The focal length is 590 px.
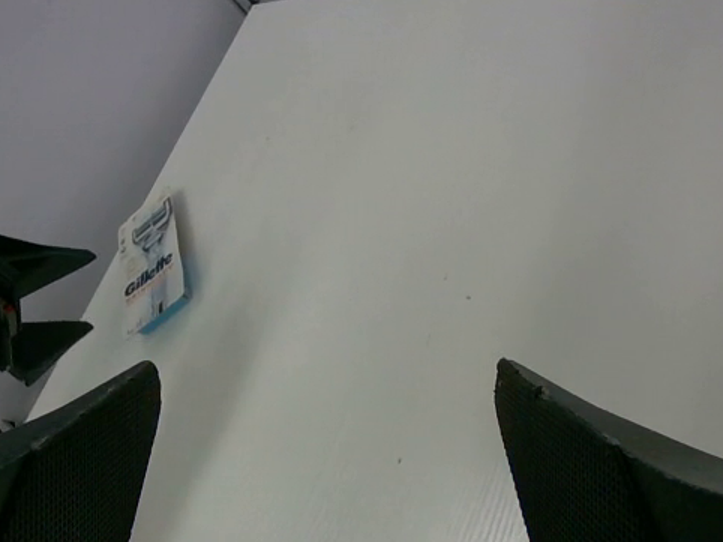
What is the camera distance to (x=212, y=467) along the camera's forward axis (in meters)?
0.537

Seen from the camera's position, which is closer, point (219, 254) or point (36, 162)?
point (219, 254)

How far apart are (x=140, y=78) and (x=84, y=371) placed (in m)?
0.423

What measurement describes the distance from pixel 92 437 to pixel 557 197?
16.68 inches

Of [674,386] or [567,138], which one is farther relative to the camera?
[567,138]

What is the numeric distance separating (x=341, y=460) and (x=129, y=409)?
1.201ft

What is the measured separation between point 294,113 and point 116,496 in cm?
64.1

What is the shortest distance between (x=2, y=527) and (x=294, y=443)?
1.442 feet

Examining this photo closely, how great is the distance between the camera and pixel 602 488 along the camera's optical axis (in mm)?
92

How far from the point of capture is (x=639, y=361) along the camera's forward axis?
38.1 centimetres

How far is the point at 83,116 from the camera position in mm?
790

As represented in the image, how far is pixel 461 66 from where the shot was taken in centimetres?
58.9

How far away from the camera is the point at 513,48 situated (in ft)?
1.837

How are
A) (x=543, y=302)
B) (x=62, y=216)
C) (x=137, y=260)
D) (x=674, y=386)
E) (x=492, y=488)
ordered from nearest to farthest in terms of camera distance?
(x=674, y=386)
(x=492, y=488)
(x=543, y=302)
(x=137, y=260)
(x=62, y=216)

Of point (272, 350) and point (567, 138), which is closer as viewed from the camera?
point (567, 138)

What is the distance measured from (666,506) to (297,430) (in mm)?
452

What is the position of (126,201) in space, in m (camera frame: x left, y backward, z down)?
(0.350, -0.858, -0.102)

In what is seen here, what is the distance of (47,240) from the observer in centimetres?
78.4

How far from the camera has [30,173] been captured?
75.1cm

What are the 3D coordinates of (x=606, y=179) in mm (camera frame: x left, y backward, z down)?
(-184, -451, -68)

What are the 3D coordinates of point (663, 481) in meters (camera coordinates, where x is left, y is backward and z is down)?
(-0.039, -0.077, 0.027)

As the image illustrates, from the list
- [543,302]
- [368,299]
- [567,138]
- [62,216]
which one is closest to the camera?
[543,302]

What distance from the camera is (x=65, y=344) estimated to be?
1.754 feet
